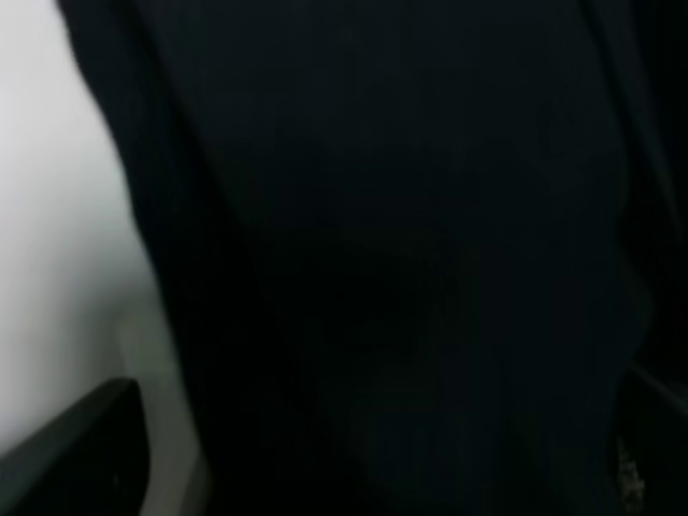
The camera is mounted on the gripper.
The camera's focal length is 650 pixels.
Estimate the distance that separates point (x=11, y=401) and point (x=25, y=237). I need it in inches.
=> 1.0 inches.
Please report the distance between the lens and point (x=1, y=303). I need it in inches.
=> 3.8 inches.
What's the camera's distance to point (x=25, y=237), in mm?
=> 99 millimetres.
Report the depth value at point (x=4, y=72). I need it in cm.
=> 9.6 centimetres.
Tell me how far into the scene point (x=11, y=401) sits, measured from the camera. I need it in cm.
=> 10.0 centimetres.
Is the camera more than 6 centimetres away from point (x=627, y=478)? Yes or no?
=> Yes.
